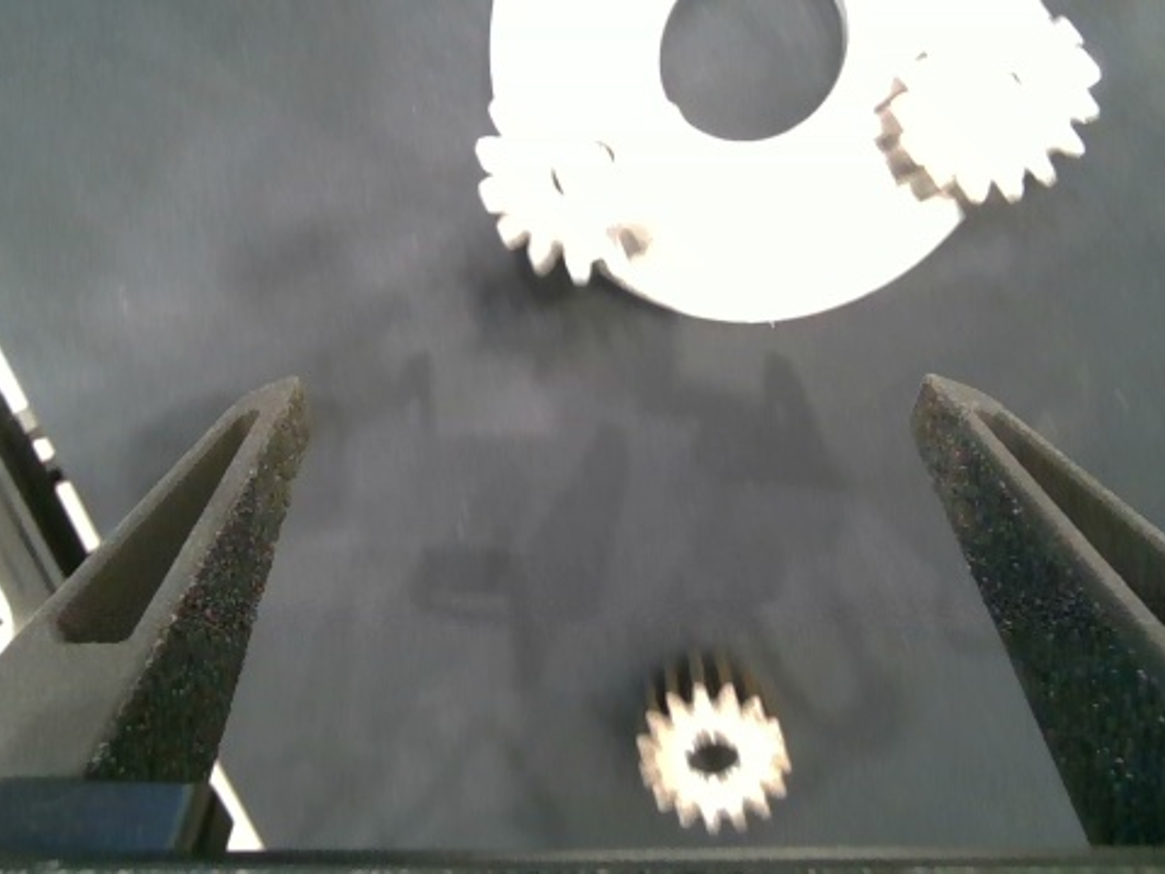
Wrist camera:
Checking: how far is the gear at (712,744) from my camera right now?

0.231 m.

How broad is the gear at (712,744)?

0.040 m.

